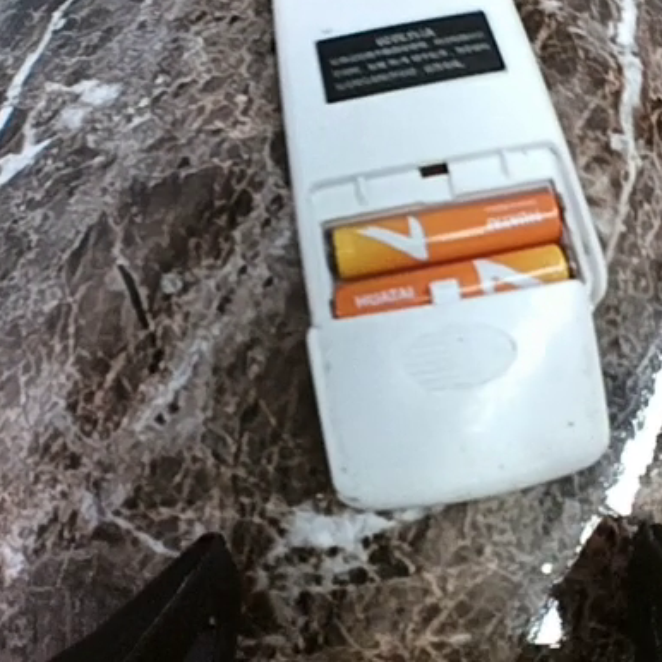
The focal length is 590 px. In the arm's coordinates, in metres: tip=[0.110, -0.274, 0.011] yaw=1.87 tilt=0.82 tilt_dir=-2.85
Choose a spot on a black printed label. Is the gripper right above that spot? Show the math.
Black printed label: at (398, 57)
Where the gripper would land: (435, 560)
Offset right in the picture ≈ -0.006 m
Offset up in the picture ≈ 0.096 m
Picture right, in the arm's axes = (cos(yaw), sin(yaw)) = (cos(1.87), sin(1.87)) = (-0.295, 0.956)
Picture up, in the arm's axes = (-sin(yaw), cos(yaw)) = (-0.956, -0.295)
Move = offset right * picture right + offset up * picture up = -0.006 * (-0.295, 0.956) + 0.096 * (-0.956, -0.295) = (-0.090, -0.034) m
Goal = tip + move = (0.110, -0.274) + (-0.090, -0.034) = (0.020, -0.308) m
Distance to move = sqrt((-0.090)^2 + (-0.034)^2) = 0.096 m
Lined up (within 0.02 m)? 0.096 >= 0.02, so no
